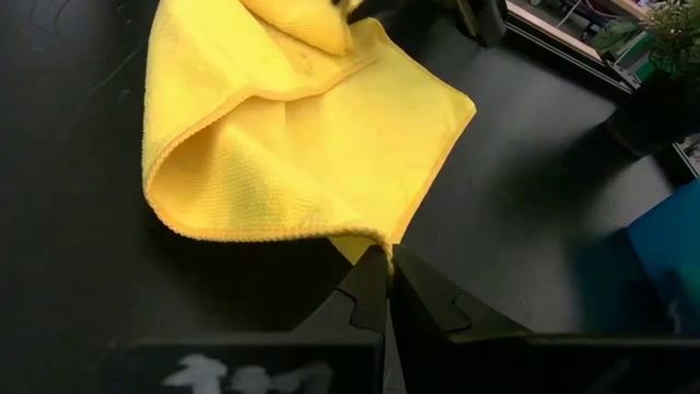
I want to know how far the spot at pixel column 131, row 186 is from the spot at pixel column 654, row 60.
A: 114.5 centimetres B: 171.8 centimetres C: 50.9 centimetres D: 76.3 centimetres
C: 50.9 centimetres
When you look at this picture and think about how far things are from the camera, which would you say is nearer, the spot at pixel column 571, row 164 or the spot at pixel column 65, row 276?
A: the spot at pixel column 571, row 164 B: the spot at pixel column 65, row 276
B: the spot at pixel column 65, row 276
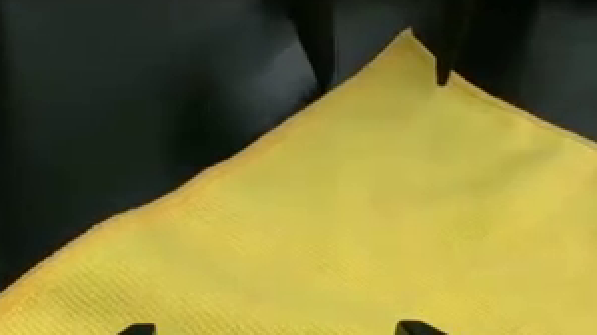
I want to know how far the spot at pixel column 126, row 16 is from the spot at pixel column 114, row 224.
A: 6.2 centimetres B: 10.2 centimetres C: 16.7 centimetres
C: 16.7 centimetres
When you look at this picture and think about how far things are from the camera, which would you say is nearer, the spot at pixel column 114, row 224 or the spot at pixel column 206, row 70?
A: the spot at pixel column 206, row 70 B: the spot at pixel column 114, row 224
B: the spot at pixel column 114, row 224
